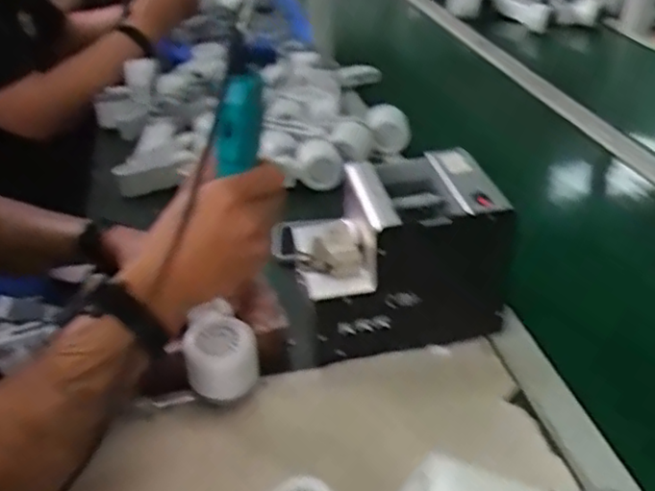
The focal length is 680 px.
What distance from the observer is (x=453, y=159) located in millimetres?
629

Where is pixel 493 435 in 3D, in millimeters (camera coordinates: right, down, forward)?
(135, 155, 555)

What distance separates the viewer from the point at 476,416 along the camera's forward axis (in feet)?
1.881

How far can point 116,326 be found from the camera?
0.460m

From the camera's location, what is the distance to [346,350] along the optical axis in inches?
24.01

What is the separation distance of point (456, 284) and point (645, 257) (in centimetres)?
32.0

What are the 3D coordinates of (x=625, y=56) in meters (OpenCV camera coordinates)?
(0.616, -0.391, 1.416)

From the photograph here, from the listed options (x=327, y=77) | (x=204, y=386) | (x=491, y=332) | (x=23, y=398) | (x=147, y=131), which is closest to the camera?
(x=23, y=398)

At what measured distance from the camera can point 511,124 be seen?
1140 mm

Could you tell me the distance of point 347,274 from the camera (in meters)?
0.601

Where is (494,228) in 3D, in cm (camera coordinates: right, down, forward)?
(14.3, -1.5, 58.4)

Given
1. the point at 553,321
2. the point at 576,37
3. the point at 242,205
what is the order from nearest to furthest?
the point at 242,205 < the point at 553,321 < the point at 576,37

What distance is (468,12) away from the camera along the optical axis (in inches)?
55.73

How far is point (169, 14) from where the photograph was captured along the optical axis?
3.937 ft

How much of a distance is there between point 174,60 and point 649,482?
0.852 metres

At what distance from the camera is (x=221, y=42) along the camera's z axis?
1.091m

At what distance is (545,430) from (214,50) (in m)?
0.775

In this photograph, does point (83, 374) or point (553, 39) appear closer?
point (83, 374)

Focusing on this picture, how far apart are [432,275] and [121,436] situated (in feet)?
0.944

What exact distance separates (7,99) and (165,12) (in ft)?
1.437

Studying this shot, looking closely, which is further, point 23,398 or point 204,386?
point 204,386

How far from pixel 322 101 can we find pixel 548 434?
57.6 cm

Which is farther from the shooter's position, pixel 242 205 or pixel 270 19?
pixel 270 19
